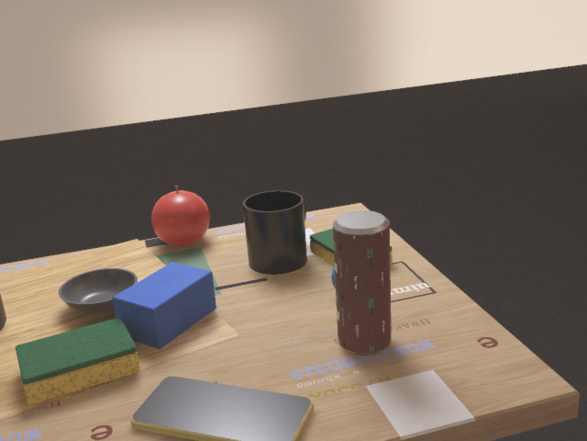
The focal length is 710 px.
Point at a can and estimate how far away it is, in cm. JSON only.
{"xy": [362, 281], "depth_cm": 65.8}
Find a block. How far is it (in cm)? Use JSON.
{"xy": [166, 303], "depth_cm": 72.2}
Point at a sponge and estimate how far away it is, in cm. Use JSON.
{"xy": [76, 360], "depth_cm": 66.3}
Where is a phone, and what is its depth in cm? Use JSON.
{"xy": [221, 412], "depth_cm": 61.2}
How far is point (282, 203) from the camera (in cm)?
90.9
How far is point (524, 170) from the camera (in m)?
3.686
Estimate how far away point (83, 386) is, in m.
0.666
